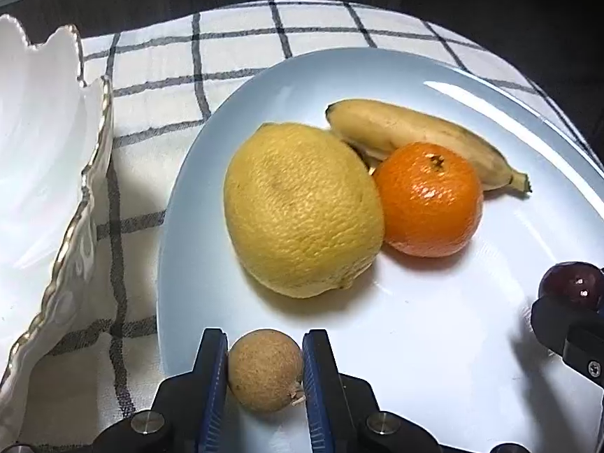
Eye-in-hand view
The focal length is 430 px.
### Which way, left or right, would the tangerine at (430, 189) travel in the picture if someone kicked it straight at the dark cherry at (574, 281)?
Right.

### Looking from the camera, on which side of the dark cherry at (574, 281) would you fail to find the tangerine at (430, 189), left or right?
Right.

### Tearing strips off a print of this image starting at its bottom, which of the lemon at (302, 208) or the dark cherry at (574, 281) is torn away first?
The dark cherry.

